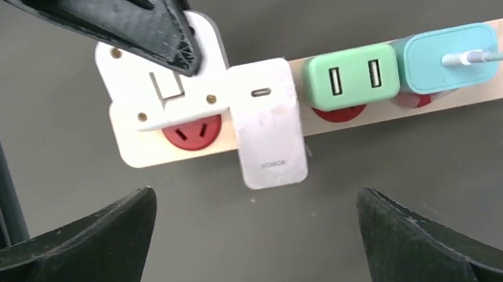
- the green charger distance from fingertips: 7 centimeters
